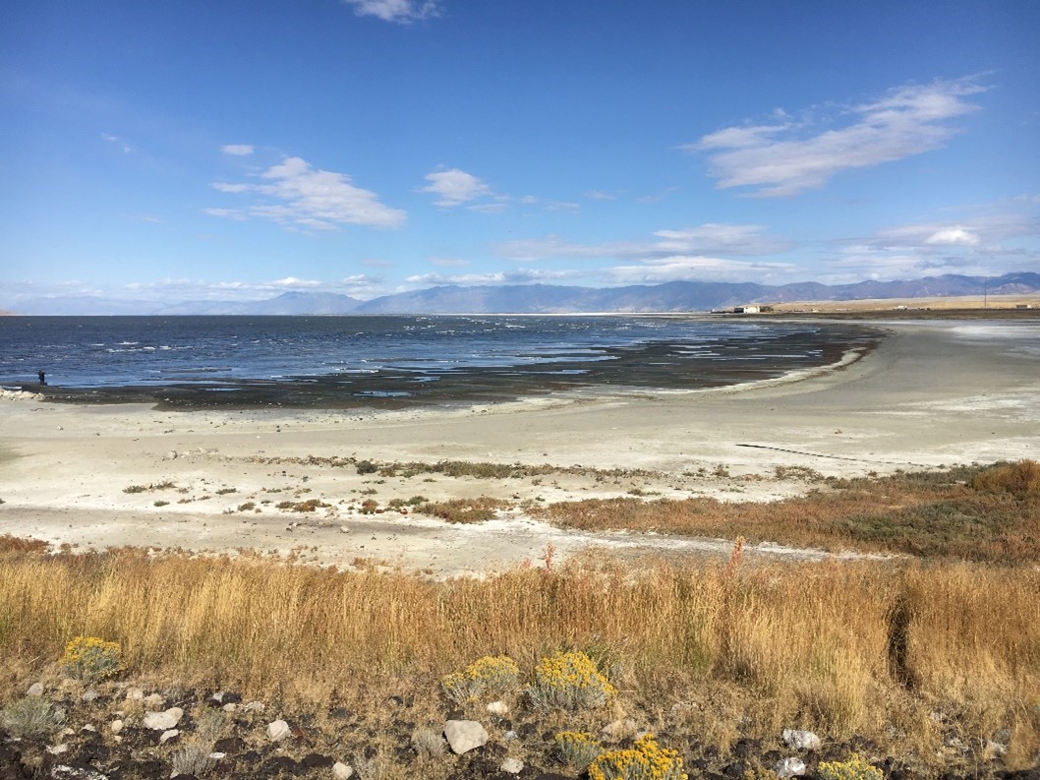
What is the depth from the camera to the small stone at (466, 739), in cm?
573.4
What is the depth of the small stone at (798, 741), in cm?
573.8
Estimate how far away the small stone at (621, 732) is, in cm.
596.5
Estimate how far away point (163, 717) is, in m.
6.047
